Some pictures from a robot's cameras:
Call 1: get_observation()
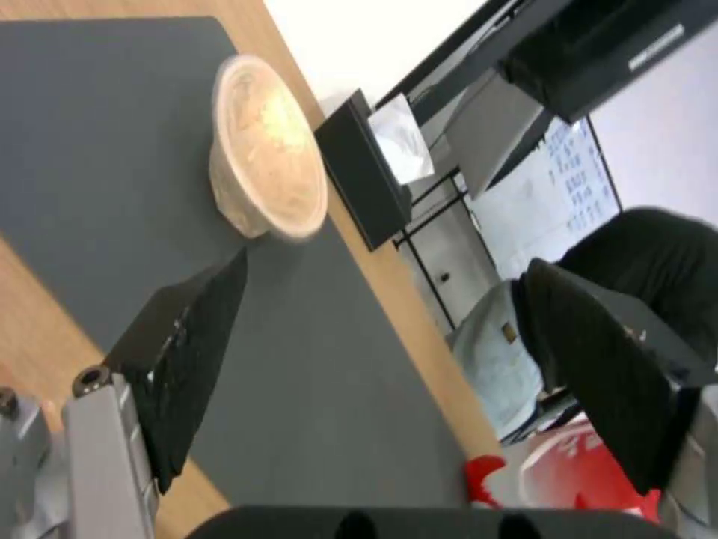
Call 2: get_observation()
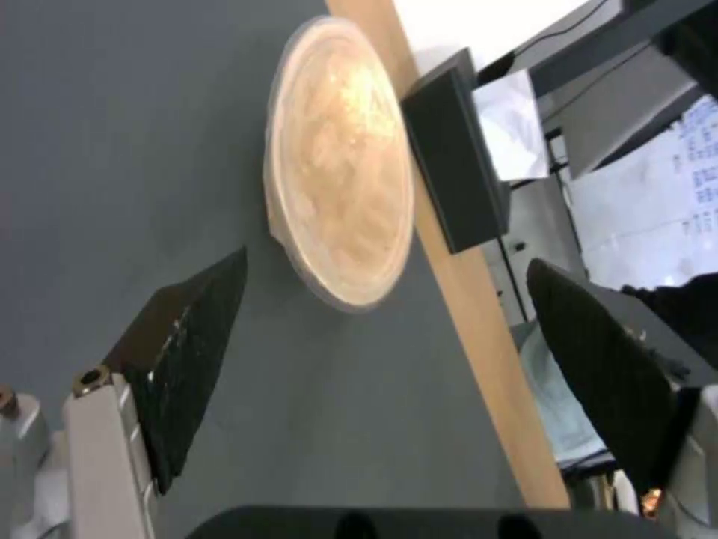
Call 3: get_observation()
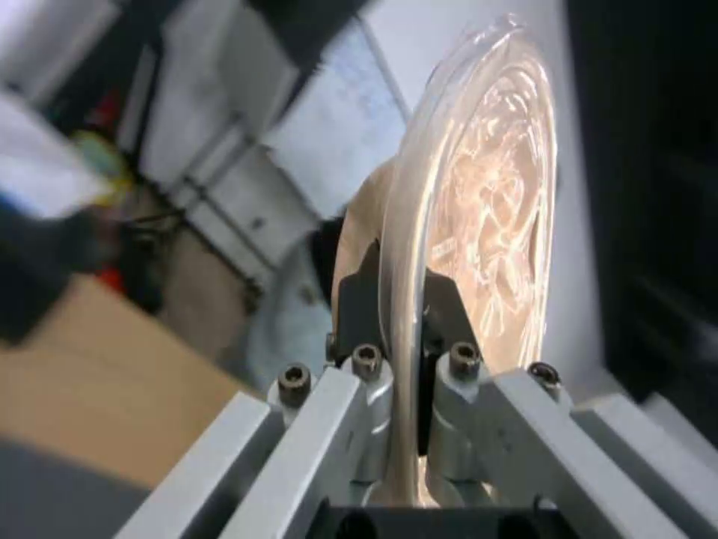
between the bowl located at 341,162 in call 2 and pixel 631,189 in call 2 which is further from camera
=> Pixel 631,189 in call 2.
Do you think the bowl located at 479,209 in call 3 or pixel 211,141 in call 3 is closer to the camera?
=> The bowl located at 479,209 in call 3.
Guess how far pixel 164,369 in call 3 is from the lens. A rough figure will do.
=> 59 cm.
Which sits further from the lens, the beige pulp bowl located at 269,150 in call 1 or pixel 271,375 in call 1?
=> The beige pulp bowl located at 269,150 in call 1.
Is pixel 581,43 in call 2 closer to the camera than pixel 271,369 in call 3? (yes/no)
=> Yes.
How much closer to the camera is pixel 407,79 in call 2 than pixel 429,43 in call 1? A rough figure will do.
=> 11 cm.
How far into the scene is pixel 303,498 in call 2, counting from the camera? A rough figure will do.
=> 26 cm.
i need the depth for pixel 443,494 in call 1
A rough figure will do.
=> 56 cm.
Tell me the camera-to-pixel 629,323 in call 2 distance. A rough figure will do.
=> 9 cm.
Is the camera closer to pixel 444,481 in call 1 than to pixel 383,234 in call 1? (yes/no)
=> Yes.
